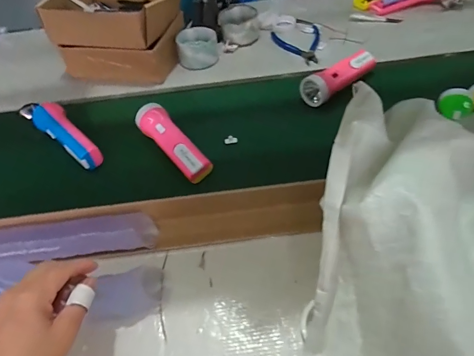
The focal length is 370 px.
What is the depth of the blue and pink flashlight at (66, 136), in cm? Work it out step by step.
Opposite edges: (30, 103), (102, 163)
True span parallel to the image plane ≈ 15.8 cm
Span in the image = √((102 − 30)² + (163 − 103)²) = 94 px
Depth = focal length × true span ÷ span in the image = 370 × 15.8 ÷ 94 = 62.2 cm
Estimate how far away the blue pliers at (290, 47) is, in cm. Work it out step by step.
Opposite edges: (270, 34), (320, 34)
True span parallel to the image plane ≈ 10.7 cm
Span in the image = 320 − 270 = 50 px
Depth = focal length × true span ÷ span in the image = 370 × 10.7 ÷ 50 = 79.2 cm
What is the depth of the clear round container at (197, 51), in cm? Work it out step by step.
Opposite edges: (177, 48), (218, 48)
True span parallel to the image plane ≈ 8.5 cm
Span in the image = 218 − 177 = 41 px
Depth = focal length × true span ÷ span in the image = 370 × 8.5 ÷ 41 = 76.7 cm
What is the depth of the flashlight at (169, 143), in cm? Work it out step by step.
Opposite edges: (140, 107), (206, 175)
True span parallel to the image plane ≈ 15.1 cm
Span in the image = √((206 − 140)² + (175 − 107)²) = 95 px
Depth = focal length × true span ÷ span in the image = 370 × 15.1 ÷ 95 = 58.8 cm
